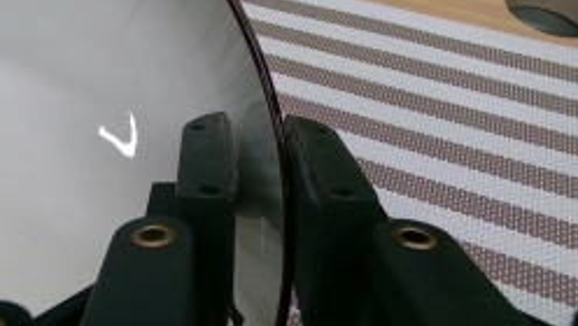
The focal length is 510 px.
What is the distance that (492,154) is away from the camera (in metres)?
0.217

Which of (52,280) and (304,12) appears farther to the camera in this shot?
(304,12)

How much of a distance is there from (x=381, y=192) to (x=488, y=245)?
1.59 inches

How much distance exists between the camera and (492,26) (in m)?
0.269

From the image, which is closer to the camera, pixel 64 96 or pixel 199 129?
pixel 199 129

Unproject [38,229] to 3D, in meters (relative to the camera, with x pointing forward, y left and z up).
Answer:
(0.113, 0.059, -0.016)

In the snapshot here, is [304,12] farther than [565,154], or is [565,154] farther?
[304,12]

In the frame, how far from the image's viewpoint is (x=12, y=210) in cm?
11.5

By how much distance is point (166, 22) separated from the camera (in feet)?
0.341

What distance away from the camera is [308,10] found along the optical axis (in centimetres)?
26.6

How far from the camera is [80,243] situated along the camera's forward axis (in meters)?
0.110

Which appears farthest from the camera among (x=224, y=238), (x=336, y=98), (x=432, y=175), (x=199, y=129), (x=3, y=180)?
(x=336, y=98)

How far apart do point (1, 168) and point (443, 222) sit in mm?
150

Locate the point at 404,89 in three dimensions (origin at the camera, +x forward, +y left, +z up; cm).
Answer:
(23.6, -5.1, 3.3)

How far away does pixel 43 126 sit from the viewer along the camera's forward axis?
119 mm

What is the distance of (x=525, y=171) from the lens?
214mm

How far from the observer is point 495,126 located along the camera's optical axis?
8.93 inches

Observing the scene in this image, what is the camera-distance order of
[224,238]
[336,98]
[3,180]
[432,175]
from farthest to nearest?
[336,98] → [432,175] → [3,180] → [224,238]

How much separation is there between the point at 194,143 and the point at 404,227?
0.125 ft

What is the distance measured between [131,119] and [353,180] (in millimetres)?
57

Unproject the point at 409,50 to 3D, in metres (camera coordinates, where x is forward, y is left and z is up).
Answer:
(0.253, -0.057, 0.055)

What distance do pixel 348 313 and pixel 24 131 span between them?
0.295ft

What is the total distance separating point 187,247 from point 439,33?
226 mm
